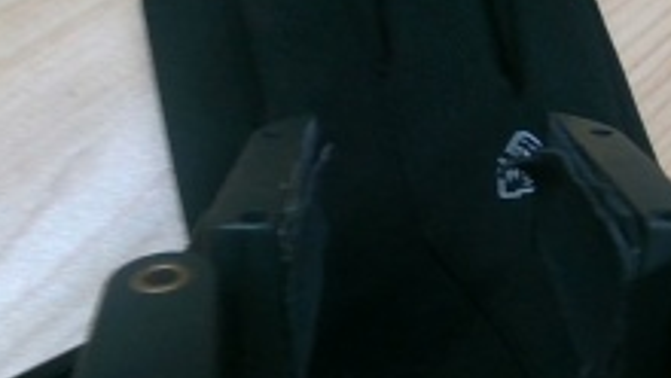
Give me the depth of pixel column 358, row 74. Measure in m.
0.140 m

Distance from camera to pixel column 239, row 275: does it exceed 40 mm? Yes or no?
yes

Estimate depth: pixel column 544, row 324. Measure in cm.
11.8 cm

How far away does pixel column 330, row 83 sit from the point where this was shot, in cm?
13.8 cm

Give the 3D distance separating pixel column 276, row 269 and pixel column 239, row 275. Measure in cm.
0.4 cm

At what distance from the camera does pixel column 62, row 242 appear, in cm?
13.6 cm

